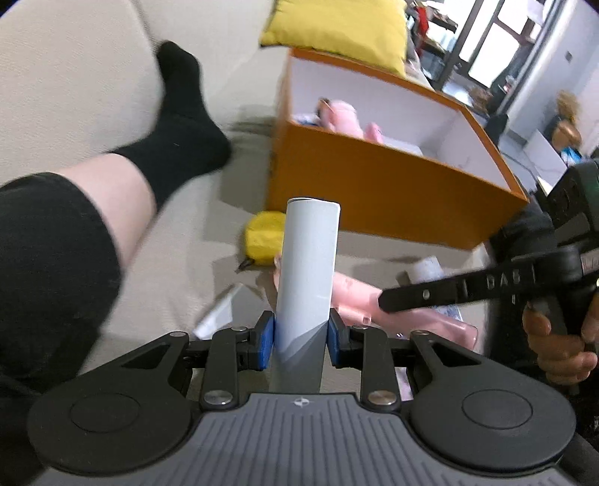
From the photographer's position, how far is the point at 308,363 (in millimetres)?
124

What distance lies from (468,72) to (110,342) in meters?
3.810

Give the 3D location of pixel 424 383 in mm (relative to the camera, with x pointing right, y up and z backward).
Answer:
(38, -40, -70)

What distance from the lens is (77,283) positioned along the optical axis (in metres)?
0.136

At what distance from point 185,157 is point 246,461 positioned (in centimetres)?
32.1

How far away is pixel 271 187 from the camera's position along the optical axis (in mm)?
273

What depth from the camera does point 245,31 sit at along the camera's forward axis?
0.579m

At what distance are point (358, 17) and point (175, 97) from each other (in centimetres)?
73.6

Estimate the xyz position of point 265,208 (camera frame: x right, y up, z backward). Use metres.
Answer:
(-0.034, 0.045, -0.299)

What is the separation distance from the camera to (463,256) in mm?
363

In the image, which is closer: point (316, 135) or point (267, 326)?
point (267, 326)

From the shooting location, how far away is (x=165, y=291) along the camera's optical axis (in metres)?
0.244

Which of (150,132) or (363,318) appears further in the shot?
(150,132)

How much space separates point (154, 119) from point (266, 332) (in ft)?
1.115

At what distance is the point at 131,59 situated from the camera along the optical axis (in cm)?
24.7

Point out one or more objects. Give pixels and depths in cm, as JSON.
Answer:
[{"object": "pink plush toy", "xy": [344, 116], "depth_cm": 30.0}, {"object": "orange box", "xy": [374, 190], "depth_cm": 27.7}, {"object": "small yellow pouch", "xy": [264, 237], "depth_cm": 26.9}, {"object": "black sock", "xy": [179, 126], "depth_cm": 31.5}, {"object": "yellow cushion", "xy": [337, 29], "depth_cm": 65.0}]

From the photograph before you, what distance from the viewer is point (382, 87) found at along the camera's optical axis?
0.368 metres

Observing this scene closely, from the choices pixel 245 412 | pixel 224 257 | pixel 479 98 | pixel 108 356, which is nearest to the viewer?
pixel 245 412
